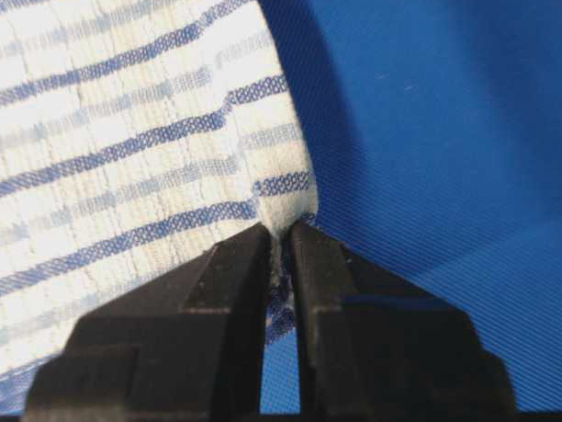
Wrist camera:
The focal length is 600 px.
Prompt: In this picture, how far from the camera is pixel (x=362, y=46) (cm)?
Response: 19.6 cm

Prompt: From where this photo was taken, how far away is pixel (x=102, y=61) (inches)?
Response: 7.4 in

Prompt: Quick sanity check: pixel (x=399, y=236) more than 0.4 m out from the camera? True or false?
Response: false

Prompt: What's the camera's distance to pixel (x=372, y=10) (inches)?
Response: 7.8 in

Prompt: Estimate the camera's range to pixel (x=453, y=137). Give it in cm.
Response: 19.4 cm

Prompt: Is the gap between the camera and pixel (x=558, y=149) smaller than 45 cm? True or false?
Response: true

